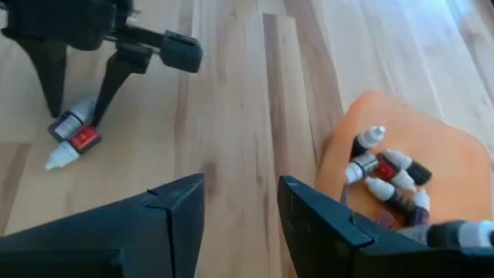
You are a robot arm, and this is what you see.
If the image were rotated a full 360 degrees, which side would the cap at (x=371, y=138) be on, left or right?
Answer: right
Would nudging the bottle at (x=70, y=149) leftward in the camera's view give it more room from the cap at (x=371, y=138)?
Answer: yes
